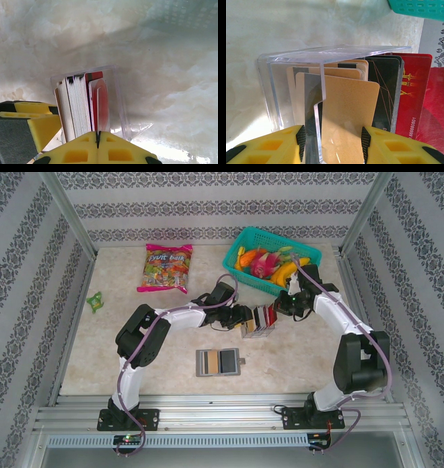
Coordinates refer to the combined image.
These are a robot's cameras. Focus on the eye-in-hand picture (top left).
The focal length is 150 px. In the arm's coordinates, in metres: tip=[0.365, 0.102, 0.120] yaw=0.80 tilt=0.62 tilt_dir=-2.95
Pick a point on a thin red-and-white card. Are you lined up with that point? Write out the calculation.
Thin red-and-white card: pixel (98, 104)
Where the gripper would land if lowered vertically: (142, 103)
Gap right in the picture ~ -0.020 m
Gap up in the picture ~ 0.012 m
Picture right, in the arm's axes = (cos(yaw), sin(yaw)) = (cos(0.80), sin(0.80)) = (0.697, 0.717)
Picture up, in the arm's axes = (-sin(yaw), cos(yaw)) = (-0.717, 0.697)
Move = gap right * picture right + gap up * picture up = -0.020 * (0.697, 0.717) + 0.012 * (-0.717, 0.697) = (-0.023, -0.006) m
New position = tip + move = (0.365, 0.102) + (-0.023, -0.006) = (0.342, 0.096) m
Distance to move = sqrt((-0.023)**2 + (-0.006)**2) = 0.024 m
Lined up (within 0.02 m)? 0.024 >= 0.02, so no
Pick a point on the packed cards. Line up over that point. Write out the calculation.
Packed cards: pixel (76, 104)
Where the gripper would land if lowered vertically: (142, 103)
Gap right in the picture ~ -0.045 m
Gap up in the picture ~ 0.009 m
Picture right, in the arm's axes = (cos(yaw), sin(yaw)) = (cos(0.80), sin(0.80)) = (0.697, 0.717)
Picture up, in the arm's axes = (-sin(yaw), cos(yaw)) = (-0.717, 0.697)
Move = gap right * picture right + gap up * picture up = -0.045 * (0.697, 0.717) + 0.009 * (-0.717, 0.697) = (-0.038, -0.026) m
New position = tip + move = (0.365, 0.102) + (-0.038, -0.026) = (0.327, 0.076) m
Distance to move = sqrt((-0.038)**2 + (-0.026)**2) = 0.046 m
Lined up already (within 0.02 m)? 0.046 >= 0.02, so no
